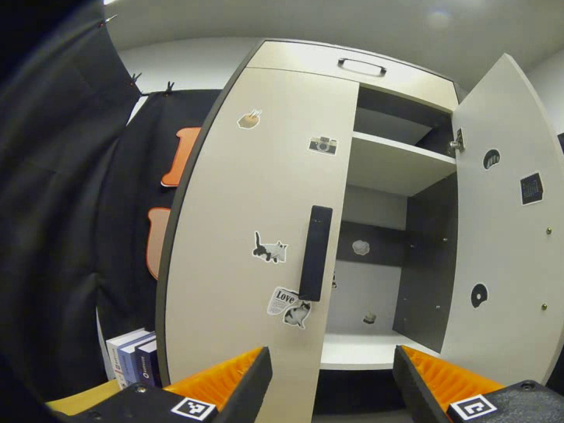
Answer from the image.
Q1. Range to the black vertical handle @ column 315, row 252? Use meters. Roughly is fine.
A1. 0.33 m

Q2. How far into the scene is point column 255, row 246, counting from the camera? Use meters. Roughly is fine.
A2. 0.37 m

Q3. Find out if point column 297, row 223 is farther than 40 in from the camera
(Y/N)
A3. N

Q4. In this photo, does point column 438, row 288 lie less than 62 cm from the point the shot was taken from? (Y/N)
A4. Y

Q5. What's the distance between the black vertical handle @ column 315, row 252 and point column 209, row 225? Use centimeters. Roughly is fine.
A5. 17 cm

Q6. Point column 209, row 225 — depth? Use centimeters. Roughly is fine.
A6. 38 cm

